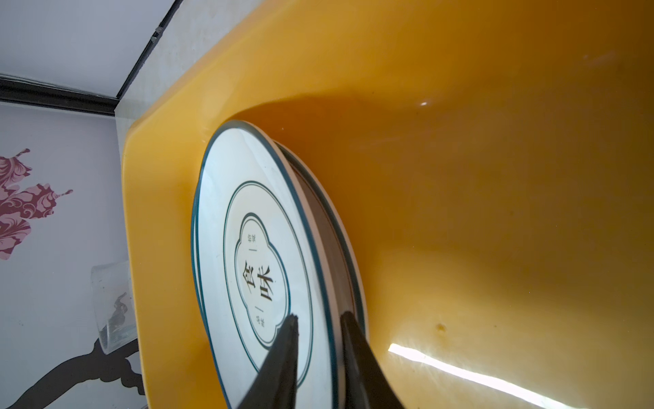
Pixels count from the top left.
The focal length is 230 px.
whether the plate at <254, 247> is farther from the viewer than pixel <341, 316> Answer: yes
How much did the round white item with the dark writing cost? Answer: The photo doesn't show its price, so I can't tell.
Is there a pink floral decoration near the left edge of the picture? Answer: Yes, there is a pink floral decoration on the white surface at the left.
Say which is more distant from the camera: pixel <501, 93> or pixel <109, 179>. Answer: pixel <109, 179>
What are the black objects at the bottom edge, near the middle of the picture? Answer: Gripper fingers
